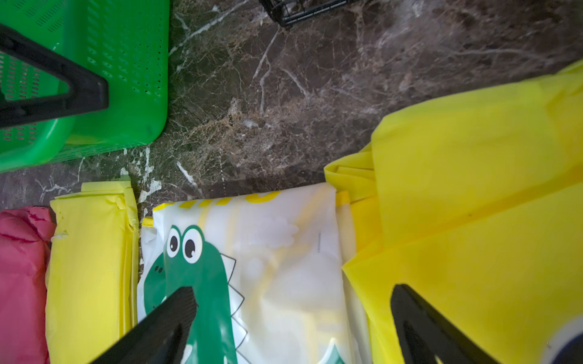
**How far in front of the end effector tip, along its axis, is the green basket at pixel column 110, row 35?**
Looking down the gripper's axis, the fingertips are behind the green basket at pixel column 110, row 35 by 0.151 m.

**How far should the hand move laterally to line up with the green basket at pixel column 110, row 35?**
The left/right displacement of the green basket at pixel column 110, row 35 relative to the tool tip is 0.160 m left.

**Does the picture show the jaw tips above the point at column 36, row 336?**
Yes.

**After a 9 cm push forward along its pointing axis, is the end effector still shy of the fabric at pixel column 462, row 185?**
no

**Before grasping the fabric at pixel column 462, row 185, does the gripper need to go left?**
no

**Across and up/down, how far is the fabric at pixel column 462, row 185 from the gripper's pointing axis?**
In the gripper frame, pointing the fingers straight at the fabric at pixel column 462, row 185 calls for a shift of 0.093 m right and 0.037 m up.

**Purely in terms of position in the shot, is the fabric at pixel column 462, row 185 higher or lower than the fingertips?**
The fabric at pixel column 462, row 185 is higher in the shot.

